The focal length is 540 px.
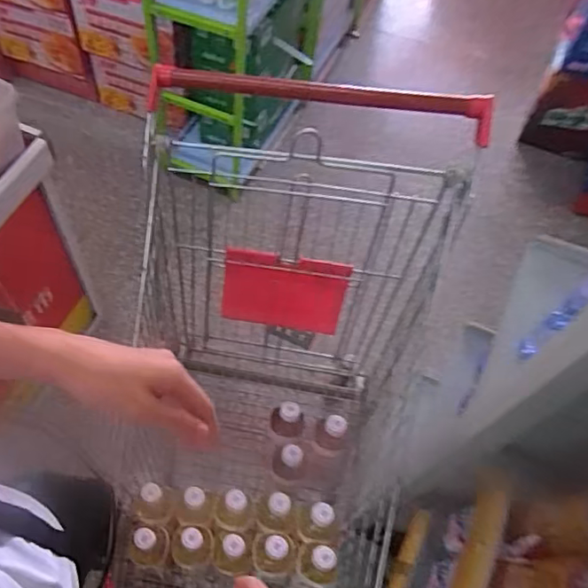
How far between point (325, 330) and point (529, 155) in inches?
54.35

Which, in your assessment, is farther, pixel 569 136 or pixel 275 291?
pixel 569 136

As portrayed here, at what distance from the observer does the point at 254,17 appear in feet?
4.761

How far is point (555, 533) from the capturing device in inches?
22.39

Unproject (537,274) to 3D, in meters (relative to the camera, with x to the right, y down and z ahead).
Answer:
(0.342, -0.021, 0.883)

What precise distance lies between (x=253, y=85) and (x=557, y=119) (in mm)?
1481

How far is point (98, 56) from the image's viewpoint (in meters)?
1.866

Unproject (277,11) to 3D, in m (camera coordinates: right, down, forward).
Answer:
(-0.068, -0.796, 1.629)

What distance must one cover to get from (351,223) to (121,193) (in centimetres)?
121.9

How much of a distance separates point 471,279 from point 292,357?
0.886 metres

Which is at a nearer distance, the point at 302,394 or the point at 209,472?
the point at 209,472

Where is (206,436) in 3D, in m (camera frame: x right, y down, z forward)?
(-0.177, 0.284, 1.029)

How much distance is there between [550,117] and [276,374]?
1411 millimetres

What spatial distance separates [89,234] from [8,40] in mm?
816

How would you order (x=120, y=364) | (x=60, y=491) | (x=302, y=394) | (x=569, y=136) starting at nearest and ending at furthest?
(x=120, y=364), (x=60, y=491), (x=302, y=394), (x=569, y=136)

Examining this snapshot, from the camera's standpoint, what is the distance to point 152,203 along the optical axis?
2.791 ft

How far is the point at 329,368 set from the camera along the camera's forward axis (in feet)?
3.838

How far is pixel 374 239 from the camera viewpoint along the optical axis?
933mm

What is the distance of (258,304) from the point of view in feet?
3.401

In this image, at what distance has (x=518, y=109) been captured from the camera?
2.110 metres

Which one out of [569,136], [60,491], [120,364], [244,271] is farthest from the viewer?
[569,136]

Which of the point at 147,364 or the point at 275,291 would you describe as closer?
the point at 147,364

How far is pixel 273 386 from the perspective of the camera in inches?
45.89
